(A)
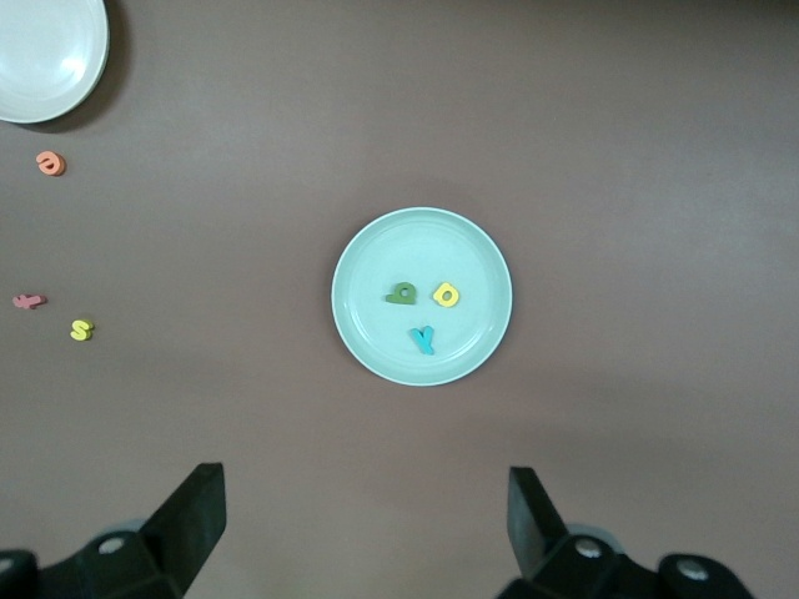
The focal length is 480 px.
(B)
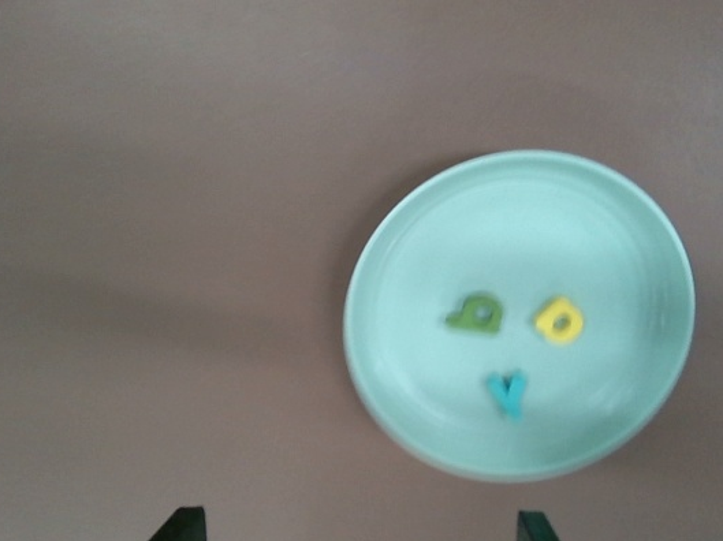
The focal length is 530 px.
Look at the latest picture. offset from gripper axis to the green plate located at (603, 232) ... 127 mm to the right; 99 mm up
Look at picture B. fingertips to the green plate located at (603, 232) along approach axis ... 146 mm
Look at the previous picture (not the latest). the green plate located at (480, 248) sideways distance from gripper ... 100 mm to the right
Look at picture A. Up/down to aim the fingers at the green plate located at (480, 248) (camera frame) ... Up
